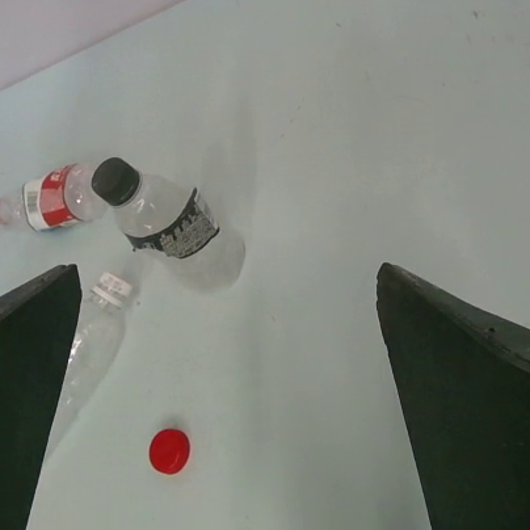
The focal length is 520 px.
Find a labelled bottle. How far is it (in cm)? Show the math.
Position in the image: (164, 217)
Opposite edges: (147, 251), (190, 189)
Size in pixels = sqrt((190 - 147)^2 + (251 - 189)^2) = 75 px
Real size: about 5.7 cm
Depth = focal length * real size / size in pixels = 520 * 5.7 / 75 = 39.5 cm
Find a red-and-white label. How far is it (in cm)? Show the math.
Position in the image: (47, 213)
Opposite edges: (47, 175), (54, 227)
Size in pixels = sqrt((54 - 47)^2 + (227 - 175)^2) = 52 px
Real size: about 6.0 cm
Depth = focal length * real size / size in pixels = 520 * 6.0 / 52 = 60.0 cm
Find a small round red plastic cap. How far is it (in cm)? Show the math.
Position in the image: (169, 445)
Opposite edges: (150, 451), (189, 451)
Size in pixels = 189 - 150 = 39 px
Real size: about 3.1 cm
Depth = focal length * real size / size in pixels = 520 * 3.1 / 39 = 41.3 cm
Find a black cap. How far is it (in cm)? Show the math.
Position in the image: (114, 183)
Opposite edges: (97, 167), (132, 194)
Size in pixels = sqrt((132 - 97)^2 + (194 - 167)^2) = 44 px
Real size: about 3.1 cm
Depth = focal length * real size / size in pixels = 520 * 3.1 / 44 = 36.6 cm
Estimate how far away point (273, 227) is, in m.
0.46
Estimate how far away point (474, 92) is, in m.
0.42
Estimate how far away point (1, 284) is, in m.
0.61
